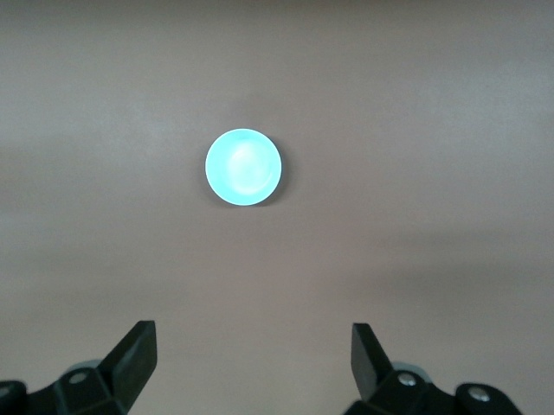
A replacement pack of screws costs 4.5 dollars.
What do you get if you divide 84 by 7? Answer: Dividing 84 by 7 gives 12.
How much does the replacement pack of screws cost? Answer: 4.5 dollars
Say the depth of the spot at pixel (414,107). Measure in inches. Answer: 21.4 inches
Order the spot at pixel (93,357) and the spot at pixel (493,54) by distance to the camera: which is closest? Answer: the spot at pixel (493,54)
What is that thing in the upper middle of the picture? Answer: A round, bright cyan object
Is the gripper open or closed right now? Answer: The gripper is open, with a wide gap between its fingers.
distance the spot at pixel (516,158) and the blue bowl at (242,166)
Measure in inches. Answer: 17.8 inches
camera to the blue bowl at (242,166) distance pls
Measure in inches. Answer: 22.2 inches
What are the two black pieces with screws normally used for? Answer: They are gripper fingers, normally used for grasping and holding objects.
